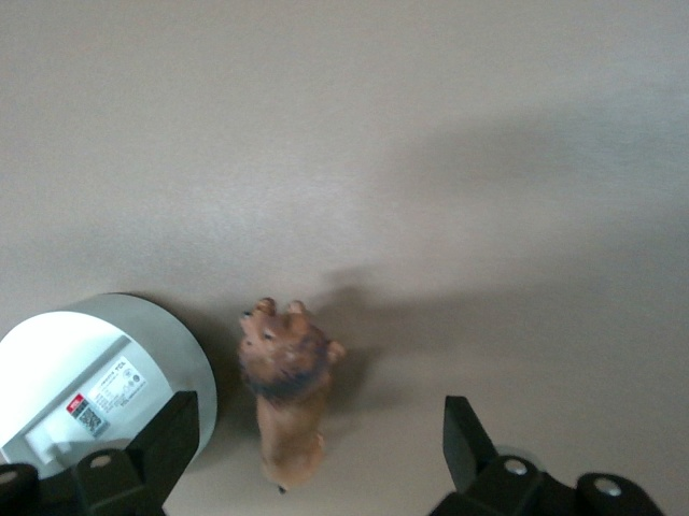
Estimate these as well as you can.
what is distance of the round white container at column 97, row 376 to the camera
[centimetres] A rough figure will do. 22 centimeters
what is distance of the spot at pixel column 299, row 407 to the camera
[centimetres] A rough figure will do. 16 centimeters
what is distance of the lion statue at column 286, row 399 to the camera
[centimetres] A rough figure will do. 16 centimeters
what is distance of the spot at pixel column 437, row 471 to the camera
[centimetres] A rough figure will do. 23 centimeters
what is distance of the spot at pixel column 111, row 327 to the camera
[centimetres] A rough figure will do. 20 centimeters
